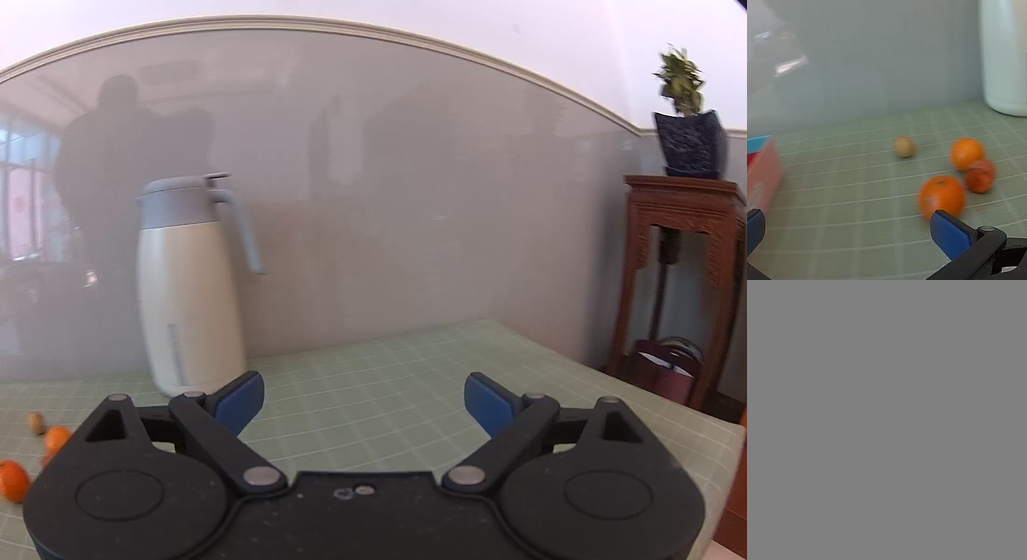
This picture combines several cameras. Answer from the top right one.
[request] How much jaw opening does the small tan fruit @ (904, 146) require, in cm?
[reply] 2.9 cm.
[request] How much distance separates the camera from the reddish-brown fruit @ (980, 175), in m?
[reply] 0.239 m.
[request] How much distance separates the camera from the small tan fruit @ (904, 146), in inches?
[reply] 13.2 in.
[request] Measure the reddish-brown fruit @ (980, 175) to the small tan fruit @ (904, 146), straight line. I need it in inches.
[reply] 4.5 in.
